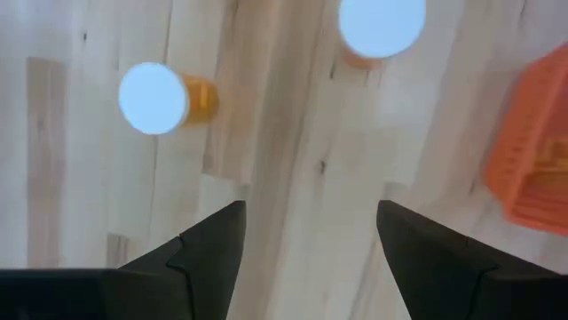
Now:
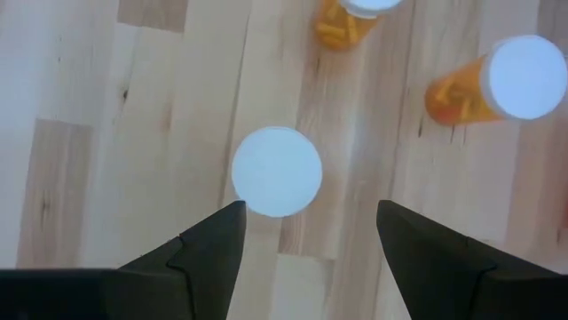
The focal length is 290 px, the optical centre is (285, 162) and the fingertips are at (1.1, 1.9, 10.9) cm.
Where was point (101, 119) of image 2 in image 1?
[69, 57]
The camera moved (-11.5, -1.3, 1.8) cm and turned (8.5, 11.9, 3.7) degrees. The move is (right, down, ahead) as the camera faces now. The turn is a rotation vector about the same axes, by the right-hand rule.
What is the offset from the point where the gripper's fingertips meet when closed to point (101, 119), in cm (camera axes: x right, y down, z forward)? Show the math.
Same point in image 1: (69, 57)
Lens distortion: small
Without the rotation = (69, 57) rotated by (-8.5, -11.9, -3.7) degrees = (-37, 106)
Parallax in x = -37 - 101 = -138 px
Pixels from centre = -37 - 285 = -322 px
Depth = (focal length * move right - pixels from centre * move ahead) / parallax = (290 * (-11.5) - (-322) * 1.8) / (-138) = (-3335 - (-579.6)) / (-138) = -2755.4 / (-138) = 20.0 cm
Right of the camera = (x - centre x) * depth / focal length = (101 - 285) * 20.0 / 290 = -12.7 cm
Down from the camera = (y - centre y) * depth / focal length = (119 - 162) * 20.0 / 290 = -3.0 cm
From the fingertips = (right, down, depth) - fingertips = (-12.7, -3.0, 20.0) - (1.1, 1.9, 10.9) = (-13.8, -4.9, 9.1) cm
Is that point where the fingertips would close? no
